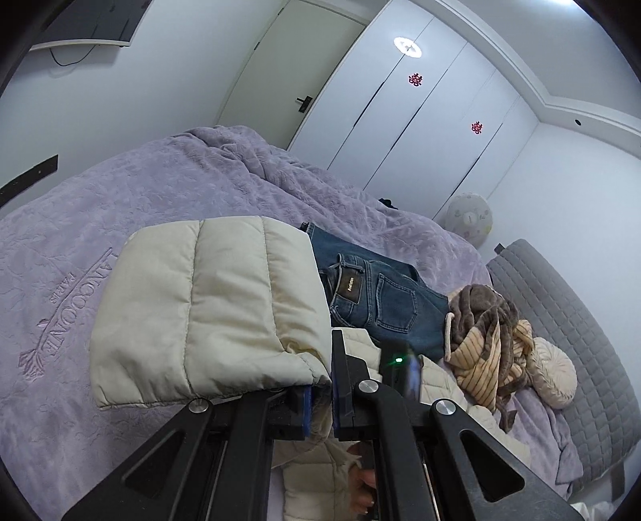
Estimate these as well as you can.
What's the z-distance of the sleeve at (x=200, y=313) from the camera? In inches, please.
3.6 inches
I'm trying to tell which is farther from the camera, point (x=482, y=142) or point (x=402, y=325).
Point (x=482, y=142)
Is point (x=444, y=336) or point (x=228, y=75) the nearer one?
Point (x=444, y=336)
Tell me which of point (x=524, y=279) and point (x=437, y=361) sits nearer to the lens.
Point (x=437, y=361)
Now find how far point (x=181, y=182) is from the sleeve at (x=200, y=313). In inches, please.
22.8 inches
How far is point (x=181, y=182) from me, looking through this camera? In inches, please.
20.5 inches
